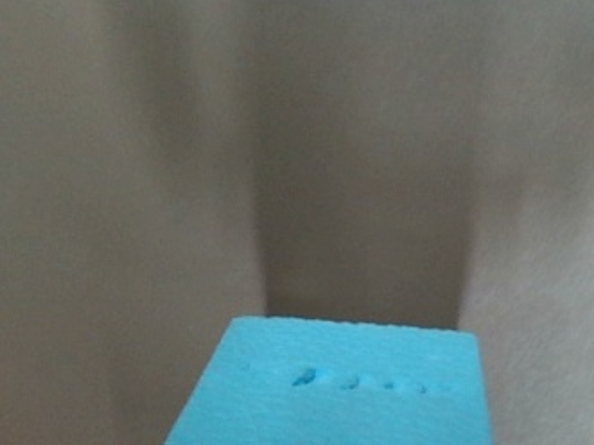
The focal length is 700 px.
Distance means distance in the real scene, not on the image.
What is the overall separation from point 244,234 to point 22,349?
0.101 m

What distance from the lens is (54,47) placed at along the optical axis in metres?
0.217

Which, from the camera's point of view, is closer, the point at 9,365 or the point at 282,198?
the point at 282,198

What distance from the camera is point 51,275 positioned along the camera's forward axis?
0.243 meters

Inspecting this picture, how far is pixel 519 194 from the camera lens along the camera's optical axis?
0.618 ft

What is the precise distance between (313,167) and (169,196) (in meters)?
0.047

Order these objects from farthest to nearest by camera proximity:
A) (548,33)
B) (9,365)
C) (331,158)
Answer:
(9,365) > (331,158) > (548,33)

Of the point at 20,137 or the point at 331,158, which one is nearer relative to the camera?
the point at 331,158

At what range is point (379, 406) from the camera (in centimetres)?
13.1

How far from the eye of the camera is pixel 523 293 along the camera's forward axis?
19.6 cm

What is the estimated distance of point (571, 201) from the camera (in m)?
0.185

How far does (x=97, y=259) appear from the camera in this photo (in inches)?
9.27

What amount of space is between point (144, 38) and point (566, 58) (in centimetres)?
11.5

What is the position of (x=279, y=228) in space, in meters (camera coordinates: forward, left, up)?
(0.213, 0.005, -0.002)

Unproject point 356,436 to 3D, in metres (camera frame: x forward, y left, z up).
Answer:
(0.121, -0.011, -0.039)

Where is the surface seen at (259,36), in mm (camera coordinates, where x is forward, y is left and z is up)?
(197, 9, 50)

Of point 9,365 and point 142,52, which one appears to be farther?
point 9,365

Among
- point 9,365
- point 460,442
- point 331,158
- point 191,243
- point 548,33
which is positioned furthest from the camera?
point 9,365

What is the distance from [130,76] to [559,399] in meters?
0.160

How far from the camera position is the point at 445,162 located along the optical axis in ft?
0.630

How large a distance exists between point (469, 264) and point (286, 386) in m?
0.083

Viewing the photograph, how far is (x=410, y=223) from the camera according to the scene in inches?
7.89

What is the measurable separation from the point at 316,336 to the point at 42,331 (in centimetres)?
13.2
